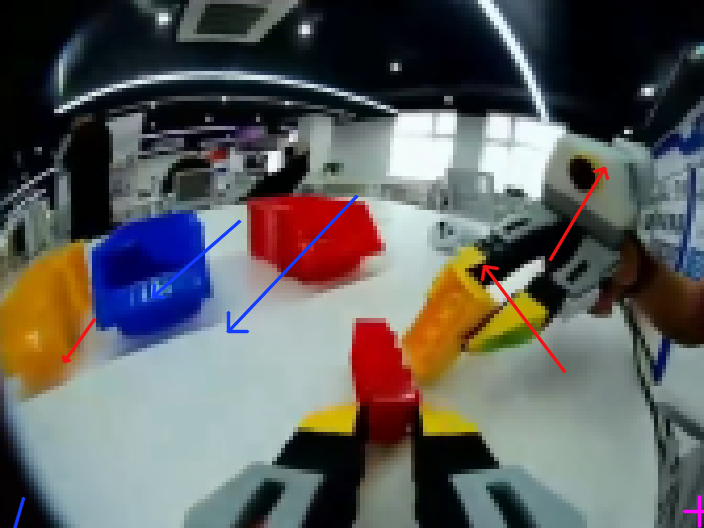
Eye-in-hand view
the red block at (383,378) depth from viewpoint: 111 millimeters
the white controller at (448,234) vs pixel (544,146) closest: The white controller at (448,234)
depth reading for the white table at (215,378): 136 millimeters
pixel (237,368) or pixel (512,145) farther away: Pixel (512,145)
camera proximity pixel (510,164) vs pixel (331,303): Pixel (331,303)
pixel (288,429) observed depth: 109 millimeters
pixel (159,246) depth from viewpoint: 269 millimeters
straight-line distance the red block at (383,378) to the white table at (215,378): 108 millimeters
